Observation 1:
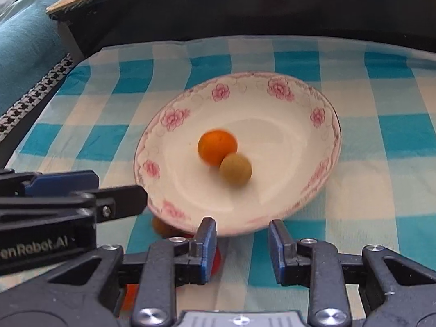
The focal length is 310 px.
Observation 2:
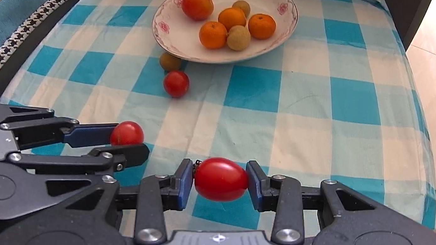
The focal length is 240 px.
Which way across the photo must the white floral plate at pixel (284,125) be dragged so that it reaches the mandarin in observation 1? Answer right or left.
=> left
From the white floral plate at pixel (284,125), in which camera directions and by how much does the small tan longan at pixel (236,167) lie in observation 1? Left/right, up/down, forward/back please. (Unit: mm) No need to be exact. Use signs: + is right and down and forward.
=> [-45, +39, -43]
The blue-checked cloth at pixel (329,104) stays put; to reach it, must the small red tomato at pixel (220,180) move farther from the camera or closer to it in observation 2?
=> farther
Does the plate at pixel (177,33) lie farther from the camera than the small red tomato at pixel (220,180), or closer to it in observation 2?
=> farther
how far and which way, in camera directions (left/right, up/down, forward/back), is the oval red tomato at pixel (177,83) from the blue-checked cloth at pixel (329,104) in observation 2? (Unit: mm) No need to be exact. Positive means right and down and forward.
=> [-156, -22, +15]
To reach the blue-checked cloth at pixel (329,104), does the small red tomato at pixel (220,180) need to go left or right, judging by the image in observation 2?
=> right
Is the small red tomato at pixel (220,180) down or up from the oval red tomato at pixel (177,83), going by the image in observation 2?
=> down
